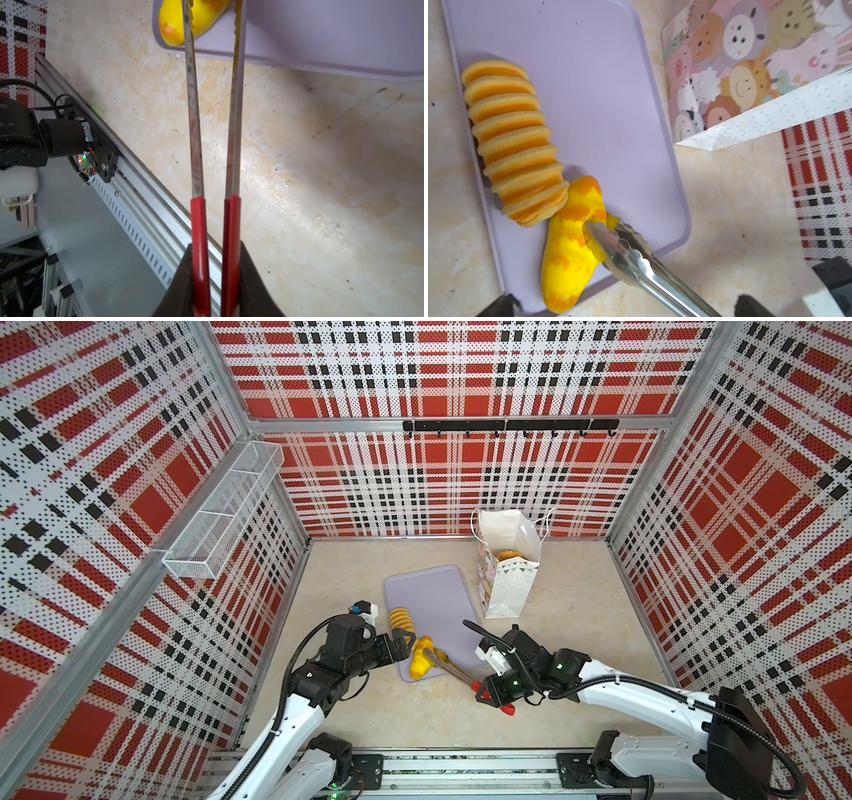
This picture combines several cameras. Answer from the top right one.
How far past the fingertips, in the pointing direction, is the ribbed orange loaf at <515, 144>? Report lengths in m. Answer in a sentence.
The along-axis distance from the fingertips to the ribbed orange loaf at <515, 144> works out to 0.133 metres.
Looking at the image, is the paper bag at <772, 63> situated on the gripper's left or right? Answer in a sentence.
For alignment with the paper bag at <772, 63>, the direction of travel is right.
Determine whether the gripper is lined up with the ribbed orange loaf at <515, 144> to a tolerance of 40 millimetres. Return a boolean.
False
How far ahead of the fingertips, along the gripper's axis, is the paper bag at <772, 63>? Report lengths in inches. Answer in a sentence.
Counting only the direction the gripper points, the paper bag at <772, 63> is ahead of the jaw tips by 9.4 inches.
